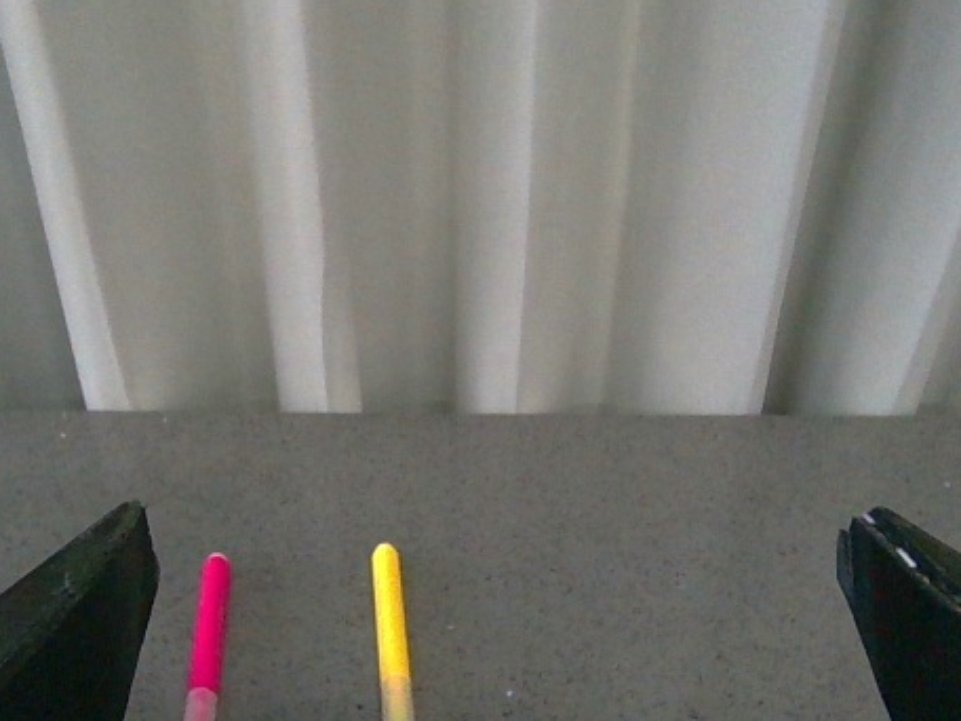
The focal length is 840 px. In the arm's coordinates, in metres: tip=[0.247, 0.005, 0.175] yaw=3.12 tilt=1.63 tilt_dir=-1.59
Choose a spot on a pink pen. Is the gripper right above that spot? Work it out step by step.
Pink pen: pixel (216, 580)
Where the gripper would land: below the image
Offset right in the image ~ -0.131 m
Offset up in the image ~ 0.283 m
Image right, in the arm's axes = (cos(yaw), sin(yaw)) = (cos(3.12), sin(3.12)) = (-1.000, 0.022)
Image up, in the arm's axes = (-sin(yaw), cos(yaw)) = (-0.022, -1.000)
Move = offset right * image right + offset up * image up = -0.131 * (-1.000, 0.022) + 0.283 * (-0.022, -1.000) = (0.125, -0.286) m
Goal = tip + move = (0.247, 0.005) + (0.125, -0.286) = (0.372, -0.281) m
Length of the move = sqrt(0.125**2 + (-0.286)**2) = 0.312 m
Lined up (within 0.02 m)? 0.312 >= 0.02, so no
